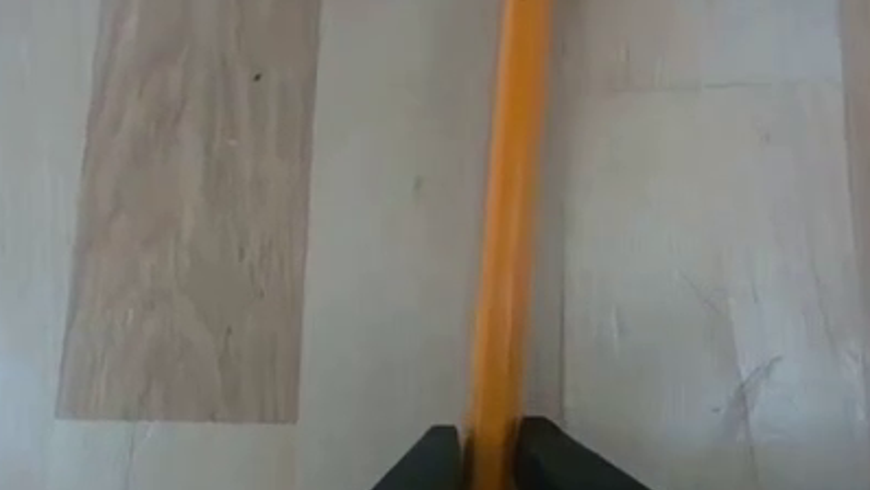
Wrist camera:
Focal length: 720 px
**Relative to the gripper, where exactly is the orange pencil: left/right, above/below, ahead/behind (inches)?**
Right by 0.1 in, up by 1.8 in, forward by 0.3 in.

